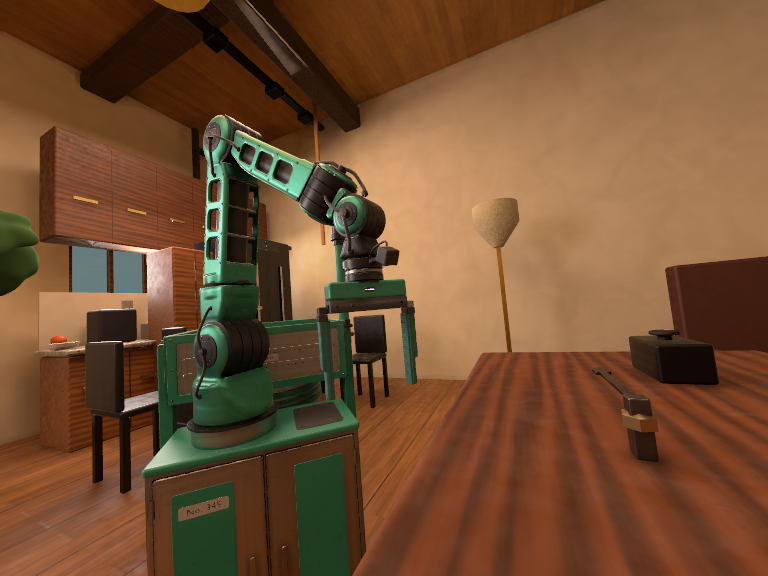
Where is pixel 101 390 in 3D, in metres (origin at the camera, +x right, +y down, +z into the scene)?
(-1.846, 0.670, 1.859)

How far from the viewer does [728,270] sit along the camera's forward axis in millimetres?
1734

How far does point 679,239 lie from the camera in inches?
114.27

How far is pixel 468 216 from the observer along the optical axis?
378.4cm

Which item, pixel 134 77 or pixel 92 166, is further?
pixel 134 77

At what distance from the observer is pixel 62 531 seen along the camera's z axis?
148.4cm

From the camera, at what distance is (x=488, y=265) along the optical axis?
3660mm

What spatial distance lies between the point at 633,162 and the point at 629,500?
4016mm

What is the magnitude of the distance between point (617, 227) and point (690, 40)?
197.1 centimetres

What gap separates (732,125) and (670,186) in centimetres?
70.2

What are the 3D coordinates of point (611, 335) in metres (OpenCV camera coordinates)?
(2.487, 0.519, 3.110)

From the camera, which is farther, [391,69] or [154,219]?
[391,69]

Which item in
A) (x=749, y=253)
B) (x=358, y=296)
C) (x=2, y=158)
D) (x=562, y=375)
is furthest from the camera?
(x=2, y=158)

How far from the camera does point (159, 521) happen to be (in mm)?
502

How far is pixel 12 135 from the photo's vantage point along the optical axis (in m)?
3.029

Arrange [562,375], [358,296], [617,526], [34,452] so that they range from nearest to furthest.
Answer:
[617,526]
[358,296]
[562,375]
[34,452]

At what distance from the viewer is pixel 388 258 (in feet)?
1.289

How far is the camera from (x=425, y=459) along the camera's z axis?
41.9 cm

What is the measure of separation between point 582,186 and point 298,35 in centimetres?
368.7

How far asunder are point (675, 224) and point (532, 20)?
286.0cm

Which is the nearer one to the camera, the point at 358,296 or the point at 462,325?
the point at 358,296

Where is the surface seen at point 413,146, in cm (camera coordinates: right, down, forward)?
(42.9, -205.9, 413.9)

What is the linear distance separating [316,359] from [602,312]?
11.470 feet
